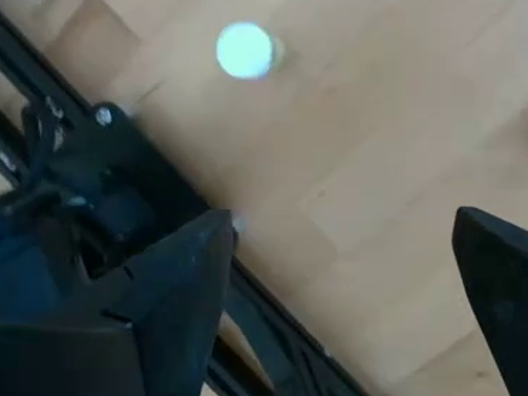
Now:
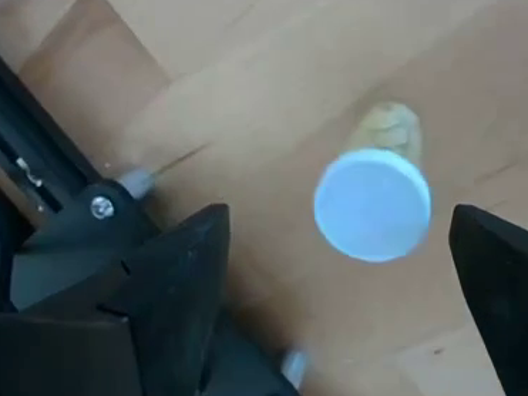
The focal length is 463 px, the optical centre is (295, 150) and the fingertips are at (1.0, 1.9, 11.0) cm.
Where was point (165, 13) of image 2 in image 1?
[137, 3]
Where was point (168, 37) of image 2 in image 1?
[139, 17]
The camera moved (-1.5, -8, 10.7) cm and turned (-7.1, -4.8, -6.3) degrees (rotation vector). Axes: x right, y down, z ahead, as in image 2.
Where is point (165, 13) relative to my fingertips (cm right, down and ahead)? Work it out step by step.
Same point in image 1: (137, 3)
Lens distortion: small
Corrected for the turn = (137, 3) rotated by (7.1, 4.8, 6.3) degrees = (193, -74)
Shift in y = -74 − 13 = -87 px
Pixels from centre = -74 − 150 = -224 px
Depth = (focal length × move down − pixels from centre × move ahead) ÷ shift = (463 × (-8) − (-224) × 10.7) ÷ (-87) = (-3704 − (-2396.8)) ÷ (-87) = -1307.2 ÷ (-87) = 15.0 cm
Right of the camera = (x − centre x) × depth ÷ focal length = (165 − 295) × 15.0 ÷ 463 = -4.2 cm
Down from the camera = (y − centre y) × depth ÷ focal length = (13 − 150) × 15.0 ÷ 463 = -4.4 cm
Offset = (right, down, depth) − fingertips = (-4.2, -4.4, 15.0) − (1.0, 1.9, 11.0) = (-5.2, -6.3, 4.0) cm
Between the fingers? no
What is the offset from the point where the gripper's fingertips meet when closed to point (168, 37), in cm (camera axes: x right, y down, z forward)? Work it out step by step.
Same point in image 1: (139, 17)
Lens distortion: small
Corrected for the turn = (139, 17) rotated by (7.1, 4.8, 6.3) degrees = (194, -59)
Shift in y = -59 − 37 = -96 px
Pixels from centre = -59 − 150 = -209 px
Depth = (focal length × move down − pixels from centre × move ahead) ÷ shift = (463 × (-8) − (-209) × 10.7) ÷ (-96) = (-3704 − (-2236.3)) ÷ (-96) = -1467.7 ÷ (-96) = 15.3 cm
Right of the camera = (x − centre x) × depth ÷ focal length = (168 − 295) × 15.3 ÷ 463 = -4.2 cm
Down from the camera = (y − centre y) × depth ÷ focal length = (37 − 150) × 15.3 ÷ 463 = -3.7 cm
Offset = (right, down, depth) − fingertips = (-4.2, -3.7, 15.3) − (1.0, 1.9, 11.0) = (-5.2, -5.6, 4.3) cm
Between the fingers? no
